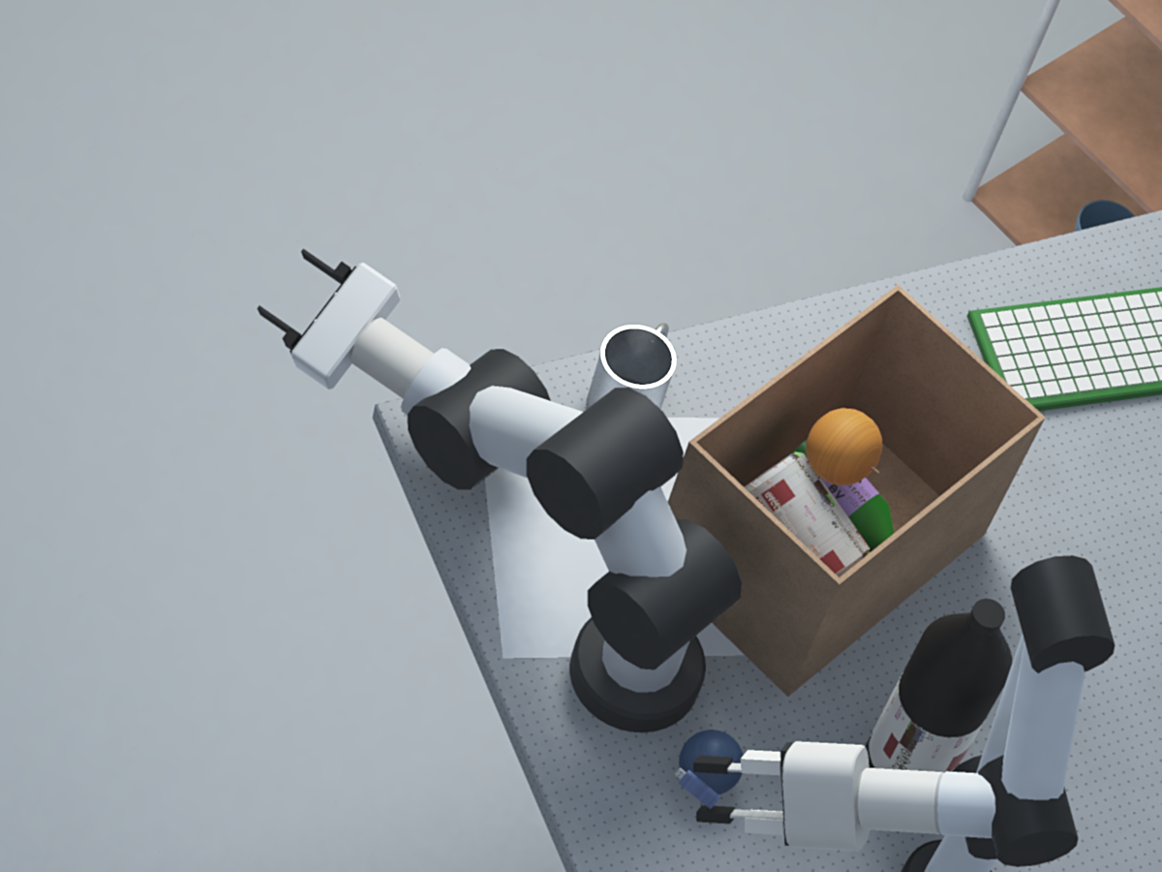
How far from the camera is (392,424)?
3.178 m

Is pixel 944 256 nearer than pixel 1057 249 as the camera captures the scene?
No

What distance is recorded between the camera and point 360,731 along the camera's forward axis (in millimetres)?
3837

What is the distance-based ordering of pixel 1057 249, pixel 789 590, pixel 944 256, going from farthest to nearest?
pixel 944 256
pixel 1057 249
pixel 789 590

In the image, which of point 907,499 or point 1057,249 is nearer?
point 907,499

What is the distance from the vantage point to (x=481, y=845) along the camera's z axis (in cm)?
377.9

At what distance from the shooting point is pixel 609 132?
14.496 ft

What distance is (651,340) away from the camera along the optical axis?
3.189 meters

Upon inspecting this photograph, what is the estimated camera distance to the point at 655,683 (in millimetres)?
3002

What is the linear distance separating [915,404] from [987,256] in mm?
313

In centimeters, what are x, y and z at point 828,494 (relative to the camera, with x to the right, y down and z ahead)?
(24.1, 5.7, 304.5)

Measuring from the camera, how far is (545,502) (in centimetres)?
288.5

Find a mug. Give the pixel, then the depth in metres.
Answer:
(634, 363), 3.229 metres

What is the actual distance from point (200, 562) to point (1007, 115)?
4.178 feet

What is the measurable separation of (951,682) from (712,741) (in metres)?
0.258

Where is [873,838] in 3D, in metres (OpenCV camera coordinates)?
(0.282, 0.387, 3.009)

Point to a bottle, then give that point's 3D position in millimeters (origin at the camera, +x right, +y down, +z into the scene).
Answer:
[943, 693], at (330, 234, 2844)

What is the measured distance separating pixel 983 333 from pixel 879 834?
2.013ft

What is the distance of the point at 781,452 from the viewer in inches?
126.21
